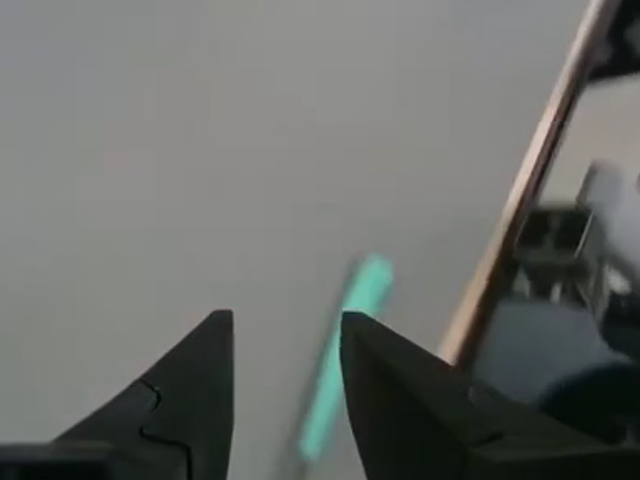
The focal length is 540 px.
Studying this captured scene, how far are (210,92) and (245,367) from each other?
13.5 centimetres

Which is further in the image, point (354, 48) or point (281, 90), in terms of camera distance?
point (354, 48)

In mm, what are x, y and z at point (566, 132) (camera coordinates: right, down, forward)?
(192, -86, 456)

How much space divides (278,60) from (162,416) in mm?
243

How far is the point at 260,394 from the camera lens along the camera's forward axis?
269 millimetres

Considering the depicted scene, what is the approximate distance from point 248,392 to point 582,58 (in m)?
0.404

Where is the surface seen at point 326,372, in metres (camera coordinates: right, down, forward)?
(0.003, 0.071, 0.291)

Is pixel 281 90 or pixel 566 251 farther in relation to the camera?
pixel 566 251

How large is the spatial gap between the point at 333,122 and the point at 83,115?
0.452ft

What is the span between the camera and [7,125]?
19.2 centimetres

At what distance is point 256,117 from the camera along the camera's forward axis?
26.8 cm

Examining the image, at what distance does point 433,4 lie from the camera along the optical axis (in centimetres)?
36.1

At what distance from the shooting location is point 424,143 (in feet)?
1.150

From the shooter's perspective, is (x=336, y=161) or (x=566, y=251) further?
(x=566, y=251)

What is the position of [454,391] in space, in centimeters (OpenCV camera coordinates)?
(1.7, 2.0, 7.4)

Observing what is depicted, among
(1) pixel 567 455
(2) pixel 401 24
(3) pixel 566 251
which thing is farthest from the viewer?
(3) pixel 566 251

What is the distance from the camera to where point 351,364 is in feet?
0.321

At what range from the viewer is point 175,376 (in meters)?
0.072

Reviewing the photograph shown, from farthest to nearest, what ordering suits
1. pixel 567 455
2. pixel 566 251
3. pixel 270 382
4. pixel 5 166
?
pixel 566 251 → pixel 270 382 → pixel 5 166 → pixel 567 455

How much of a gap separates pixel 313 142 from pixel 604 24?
1.174ft

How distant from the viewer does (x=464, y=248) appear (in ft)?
1.236

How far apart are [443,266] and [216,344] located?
0.955ft

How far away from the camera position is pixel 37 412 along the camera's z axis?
199 millimetres
